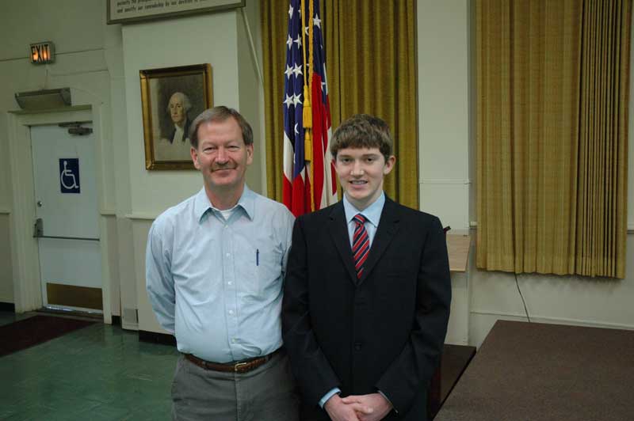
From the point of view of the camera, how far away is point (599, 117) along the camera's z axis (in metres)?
3.65

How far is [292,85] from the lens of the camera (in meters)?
2.62

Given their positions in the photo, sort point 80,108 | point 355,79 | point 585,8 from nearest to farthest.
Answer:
point 585,8 < point 355,79 < point 80,108

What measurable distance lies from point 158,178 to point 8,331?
2.31m

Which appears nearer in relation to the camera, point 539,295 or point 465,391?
point 465,391

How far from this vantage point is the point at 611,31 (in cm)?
358

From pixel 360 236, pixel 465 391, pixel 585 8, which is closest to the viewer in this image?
pixel 360 236

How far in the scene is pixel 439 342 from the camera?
162 cm

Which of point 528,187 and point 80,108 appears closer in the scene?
point 528,187

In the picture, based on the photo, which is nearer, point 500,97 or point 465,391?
point 465,391

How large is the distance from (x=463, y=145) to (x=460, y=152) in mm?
58

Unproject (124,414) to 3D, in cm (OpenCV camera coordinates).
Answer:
(-130, 137, 352)

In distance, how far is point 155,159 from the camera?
4910 millimetres

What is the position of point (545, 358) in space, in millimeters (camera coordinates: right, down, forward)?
(1268, 820, 2904)

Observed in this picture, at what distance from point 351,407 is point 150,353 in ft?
11.8

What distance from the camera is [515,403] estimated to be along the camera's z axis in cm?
231

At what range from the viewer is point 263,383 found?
5.68ft

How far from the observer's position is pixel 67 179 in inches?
230

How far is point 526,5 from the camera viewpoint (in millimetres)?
3791

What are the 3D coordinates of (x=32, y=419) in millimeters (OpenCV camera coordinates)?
(-1891, 1390, 3484)

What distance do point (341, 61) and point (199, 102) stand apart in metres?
1.34

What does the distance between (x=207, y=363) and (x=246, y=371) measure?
0.14 metres

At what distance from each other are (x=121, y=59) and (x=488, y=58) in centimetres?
343
